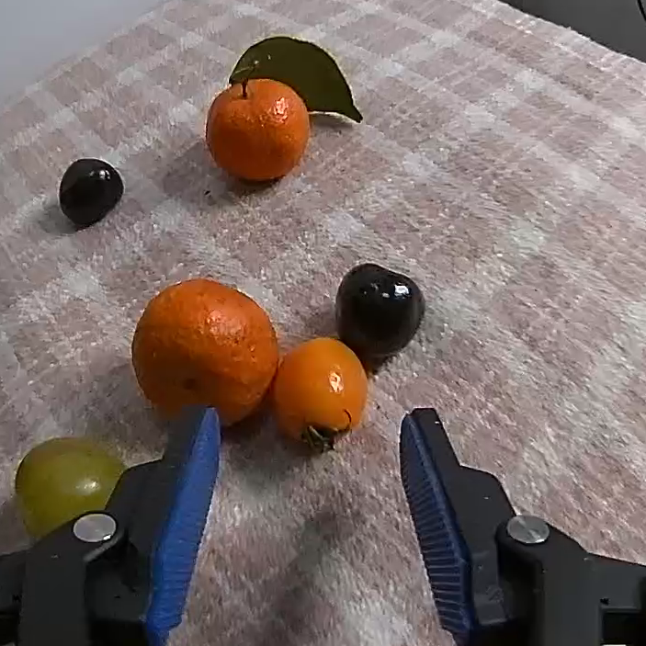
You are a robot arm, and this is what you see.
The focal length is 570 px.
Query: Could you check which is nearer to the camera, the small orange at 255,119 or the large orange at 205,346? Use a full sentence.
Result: In the depth comparison of the small orange at 255,119 and the large orange at 205,346, the closer one is the large orange.
